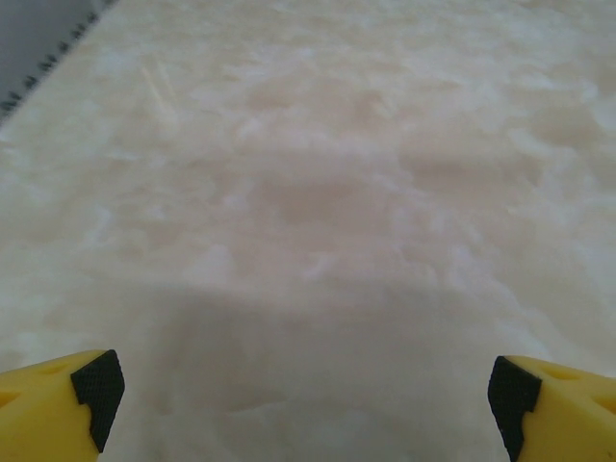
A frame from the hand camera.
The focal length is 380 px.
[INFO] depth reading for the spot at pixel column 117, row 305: 17 centimetres
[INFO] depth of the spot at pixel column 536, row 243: 17 centimetres
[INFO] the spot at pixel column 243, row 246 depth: 18 centimetres
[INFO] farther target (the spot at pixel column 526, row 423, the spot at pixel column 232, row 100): The spot at pixel column 232, row 100
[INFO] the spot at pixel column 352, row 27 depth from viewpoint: 29 centimetres
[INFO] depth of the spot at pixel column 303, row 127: 23 centimetres
